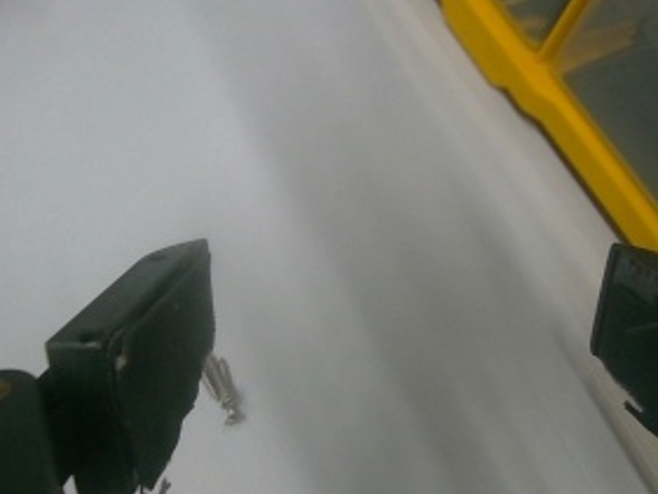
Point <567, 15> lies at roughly 8.2 inches from the camera.
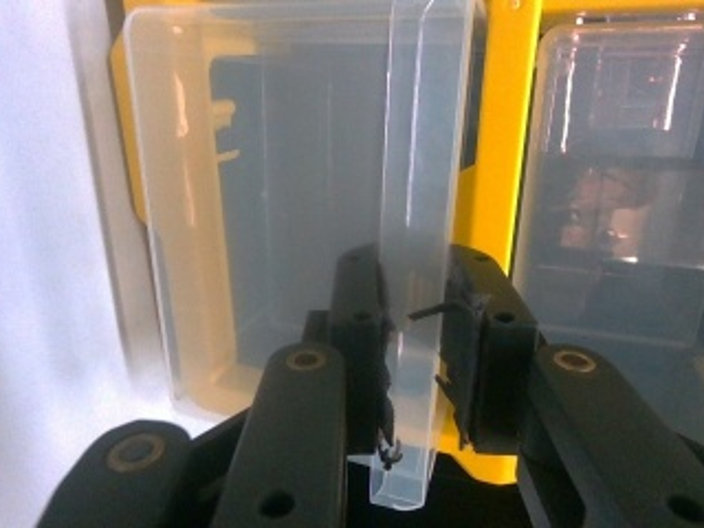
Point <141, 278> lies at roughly 6.6 inches from the camera.
